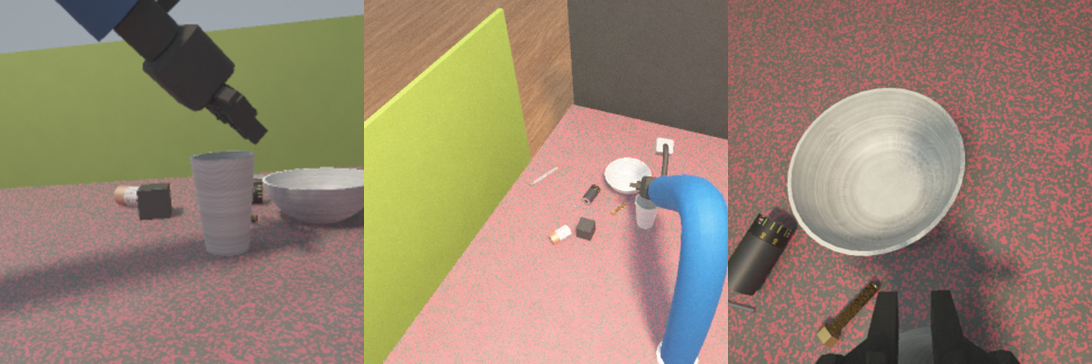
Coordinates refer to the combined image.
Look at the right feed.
Is the gripper to the left of the bowl in the image? Reply YES or NO.
NO
How far apart are the jaw tips and the bolt? Round it.
About 13 cm
distance camera the battery
Round it.
About 26 cm
How far must the end effector move forward until its tips are level with the bowl? Round it.
About 17 cm
Is the battery rightward of where the gripper currently is? Reply YES or NO.
NO
